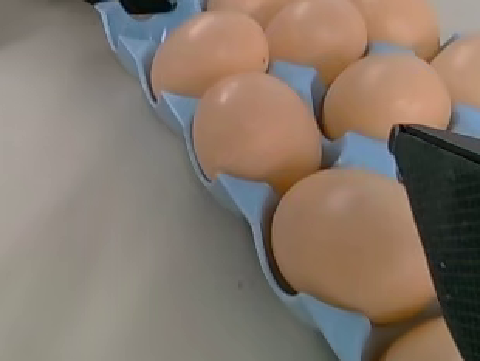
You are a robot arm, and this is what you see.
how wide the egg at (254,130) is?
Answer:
around 4 cm
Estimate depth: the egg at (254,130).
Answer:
around 21 cm
